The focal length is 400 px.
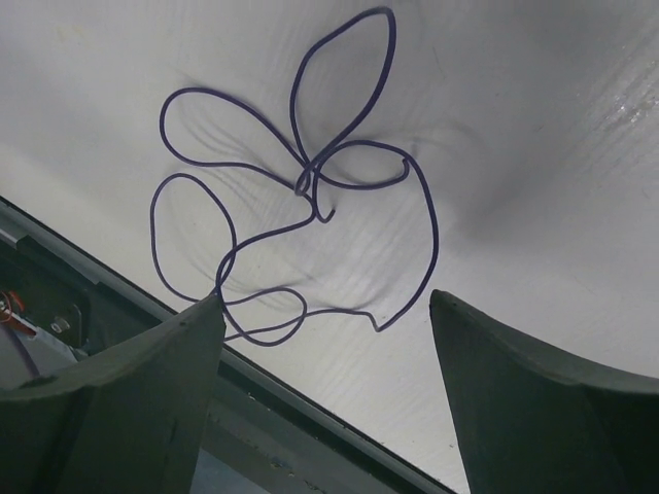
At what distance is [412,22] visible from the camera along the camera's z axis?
12.3 centimetres

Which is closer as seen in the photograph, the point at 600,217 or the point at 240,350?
the point at 600,217

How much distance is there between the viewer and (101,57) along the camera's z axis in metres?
0.172

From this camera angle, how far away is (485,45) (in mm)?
119

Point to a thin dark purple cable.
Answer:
(305,186)

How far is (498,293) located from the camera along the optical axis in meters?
0.166

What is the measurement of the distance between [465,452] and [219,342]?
3.37 inches

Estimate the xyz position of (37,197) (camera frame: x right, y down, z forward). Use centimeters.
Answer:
(-18.4, -3.5, 24.9)

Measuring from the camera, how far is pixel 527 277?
0.157 meters

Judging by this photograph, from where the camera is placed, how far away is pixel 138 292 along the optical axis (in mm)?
270

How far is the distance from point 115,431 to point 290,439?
25.0 centimetres

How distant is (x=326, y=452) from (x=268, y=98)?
247 millimetres

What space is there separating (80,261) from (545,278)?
28.3cm

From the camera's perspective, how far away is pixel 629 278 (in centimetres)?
14.2

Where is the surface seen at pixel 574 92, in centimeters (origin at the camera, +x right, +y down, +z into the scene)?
(7.2, -4.7, 11.8)

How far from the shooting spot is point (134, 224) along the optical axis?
229 mm

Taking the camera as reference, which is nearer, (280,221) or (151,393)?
(151,393)

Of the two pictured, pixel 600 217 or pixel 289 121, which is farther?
pixel 289 121
